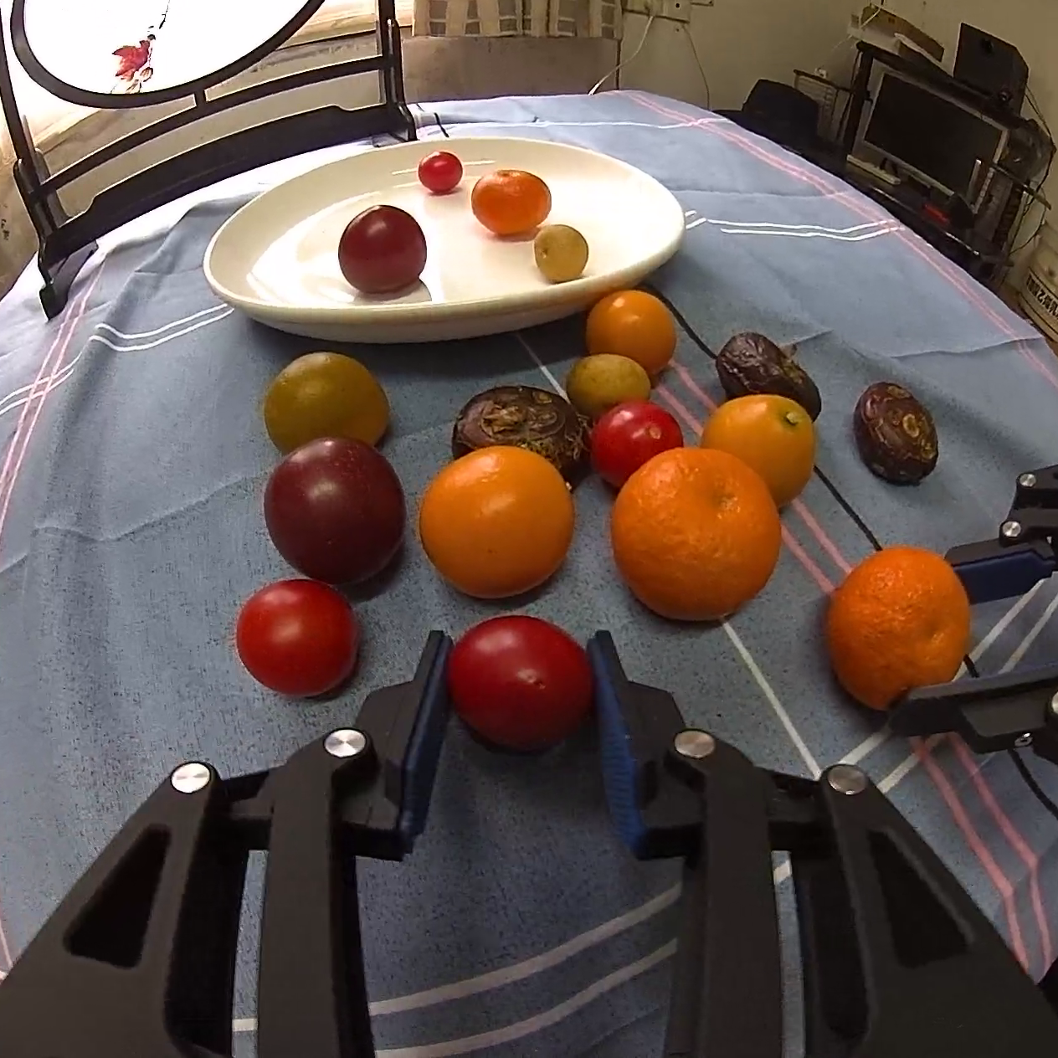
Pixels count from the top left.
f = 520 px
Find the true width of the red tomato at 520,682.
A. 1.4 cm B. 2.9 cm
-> B. 2.9 cm
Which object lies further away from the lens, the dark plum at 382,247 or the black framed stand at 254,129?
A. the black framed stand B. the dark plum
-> A. the black framed stand
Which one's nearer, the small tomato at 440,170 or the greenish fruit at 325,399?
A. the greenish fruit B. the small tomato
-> A. the greenish fruit
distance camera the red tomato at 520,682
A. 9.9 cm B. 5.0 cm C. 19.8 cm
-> A. 9.9 cm
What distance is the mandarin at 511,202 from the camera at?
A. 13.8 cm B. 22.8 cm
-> B. 22.8 cm
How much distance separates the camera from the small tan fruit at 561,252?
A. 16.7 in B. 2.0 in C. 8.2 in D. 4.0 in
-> C. 8.2 in
